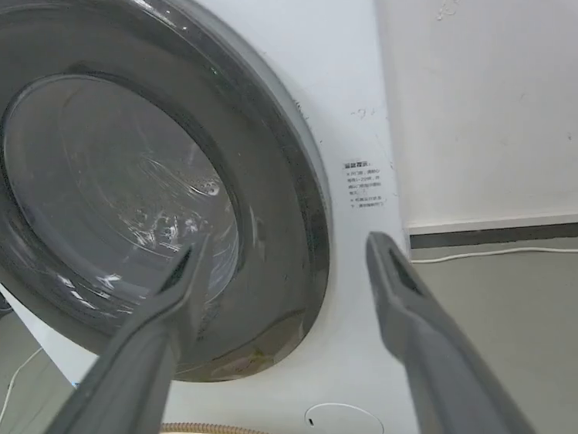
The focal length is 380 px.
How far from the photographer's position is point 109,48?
0.982 ft

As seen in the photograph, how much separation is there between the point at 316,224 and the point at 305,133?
0.075 m

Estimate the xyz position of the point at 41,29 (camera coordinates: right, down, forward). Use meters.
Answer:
(-0.205, -0.155, 0.305)

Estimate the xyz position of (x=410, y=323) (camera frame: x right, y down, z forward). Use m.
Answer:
(0.026, 0.023, 0.083)

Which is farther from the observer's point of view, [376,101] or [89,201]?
[89,201]

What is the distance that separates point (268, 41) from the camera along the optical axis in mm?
295

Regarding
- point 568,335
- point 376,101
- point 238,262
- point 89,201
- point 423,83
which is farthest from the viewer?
point 423,83

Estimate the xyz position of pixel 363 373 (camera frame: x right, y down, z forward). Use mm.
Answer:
(93, 195, 473)

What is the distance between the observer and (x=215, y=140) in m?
0.319

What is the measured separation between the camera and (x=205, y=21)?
274 millimetres

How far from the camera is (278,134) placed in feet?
0.949

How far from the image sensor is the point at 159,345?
0.252ft

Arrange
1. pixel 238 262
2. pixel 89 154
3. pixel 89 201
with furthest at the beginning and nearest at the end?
pixel 89 201 > pixel 89 154 > pixel 238 262

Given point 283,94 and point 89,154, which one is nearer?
point 283,94

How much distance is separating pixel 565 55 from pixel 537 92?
0.076 meters

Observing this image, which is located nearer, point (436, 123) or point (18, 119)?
point (18, 119)

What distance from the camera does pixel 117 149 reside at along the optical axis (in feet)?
1.415

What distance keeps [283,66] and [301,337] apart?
0.262 m

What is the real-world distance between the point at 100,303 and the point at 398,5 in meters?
0.730

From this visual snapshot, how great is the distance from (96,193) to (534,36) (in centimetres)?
79.5

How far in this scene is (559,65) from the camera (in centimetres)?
71.6

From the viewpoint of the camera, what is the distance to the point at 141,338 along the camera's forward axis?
0.076 meters

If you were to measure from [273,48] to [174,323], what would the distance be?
26.4 centimetres
